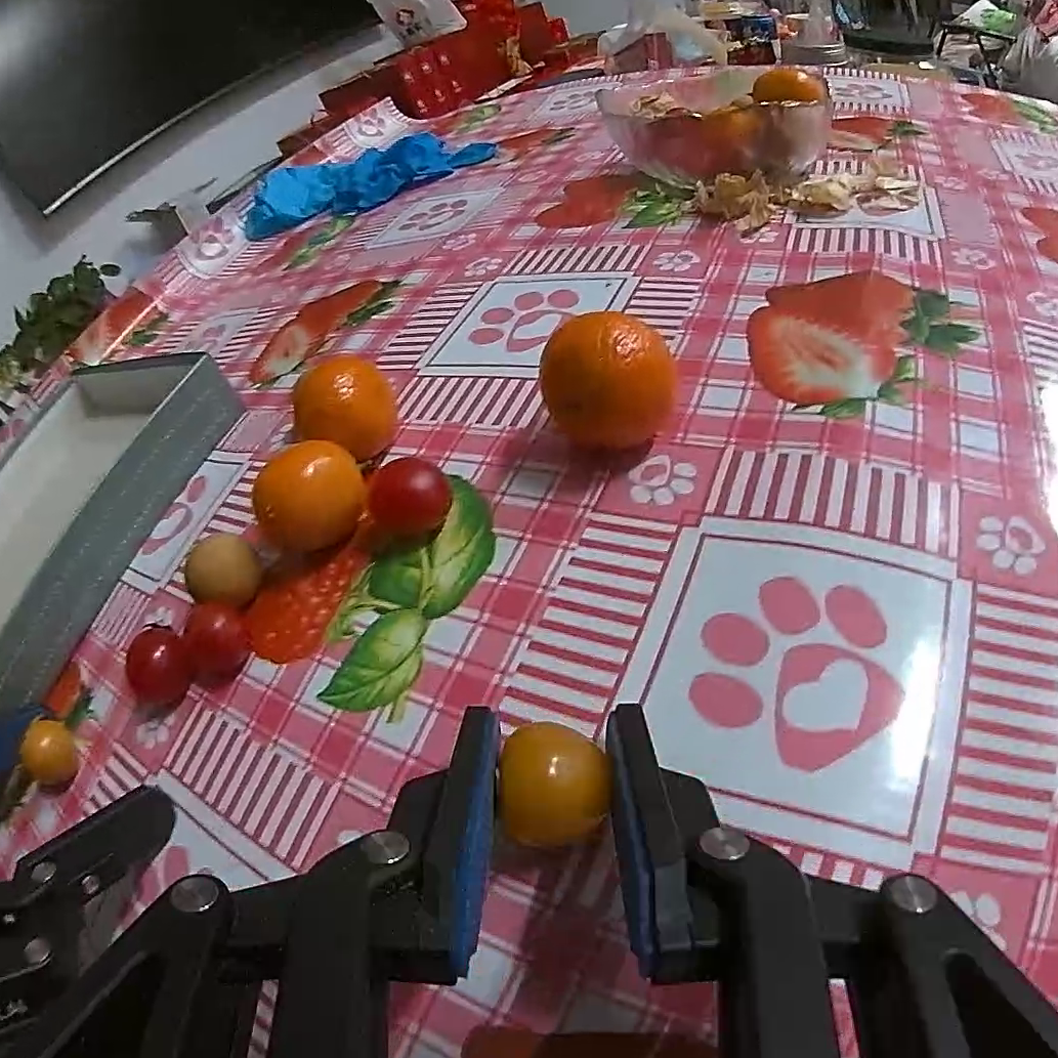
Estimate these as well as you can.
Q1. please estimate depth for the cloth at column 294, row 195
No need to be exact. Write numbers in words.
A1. four hundred forty-seven millimetres

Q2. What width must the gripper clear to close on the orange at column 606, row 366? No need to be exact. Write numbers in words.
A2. thirty-seven millimetres

